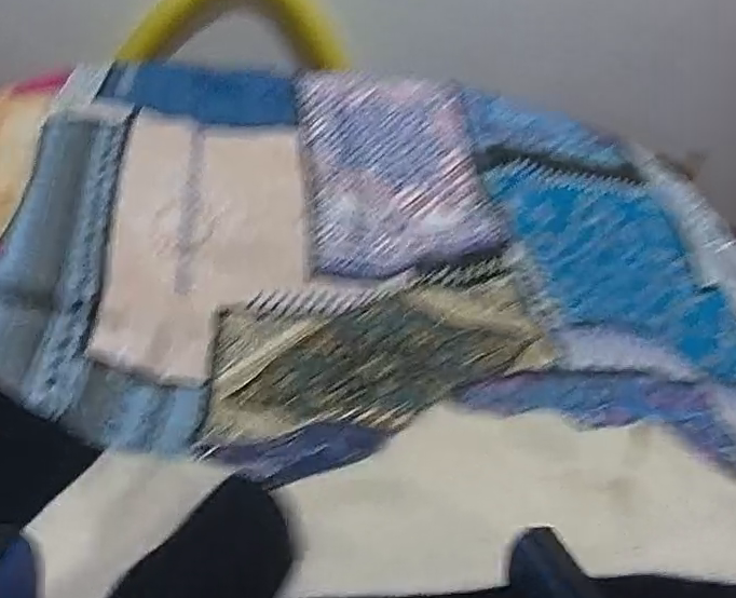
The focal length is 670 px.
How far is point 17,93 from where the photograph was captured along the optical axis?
1.970 feet

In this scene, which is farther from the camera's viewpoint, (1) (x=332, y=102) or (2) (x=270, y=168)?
(1) (x=332, y=102)

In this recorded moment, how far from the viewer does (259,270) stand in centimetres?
53.0

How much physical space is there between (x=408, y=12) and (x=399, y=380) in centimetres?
117.3

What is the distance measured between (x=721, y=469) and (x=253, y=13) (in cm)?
129.2

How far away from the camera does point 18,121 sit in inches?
21.83

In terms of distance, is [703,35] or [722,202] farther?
[722,202]

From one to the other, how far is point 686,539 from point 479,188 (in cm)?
41.0

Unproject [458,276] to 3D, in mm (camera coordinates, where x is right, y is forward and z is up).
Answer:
(72, 529, 18)

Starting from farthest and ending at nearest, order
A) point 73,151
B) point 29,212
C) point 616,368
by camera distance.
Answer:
point 73,151
point 29,212
point 616,368

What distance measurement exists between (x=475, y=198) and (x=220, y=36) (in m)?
0.955

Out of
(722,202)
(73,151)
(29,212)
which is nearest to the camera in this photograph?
(29,212)

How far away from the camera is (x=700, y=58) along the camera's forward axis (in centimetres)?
152.3

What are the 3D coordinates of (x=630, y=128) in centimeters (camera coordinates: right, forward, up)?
(71.1, 164.6, 46.0)

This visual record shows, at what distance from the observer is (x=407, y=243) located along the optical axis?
1.869 ft

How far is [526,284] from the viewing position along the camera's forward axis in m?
0.504

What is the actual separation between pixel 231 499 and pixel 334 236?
1.077 ft

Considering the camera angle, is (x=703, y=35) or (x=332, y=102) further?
(x=703, y=35)

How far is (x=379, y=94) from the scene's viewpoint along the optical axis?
0.685 metres

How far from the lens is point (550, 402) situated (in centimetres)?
39.9

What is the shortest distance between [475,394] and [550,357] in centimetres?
6.4

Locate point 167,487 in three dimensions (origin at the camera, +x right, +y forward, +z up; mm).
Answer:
(-89, 279, -84)

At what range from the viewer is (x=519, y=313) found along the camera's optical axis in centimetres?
47.8
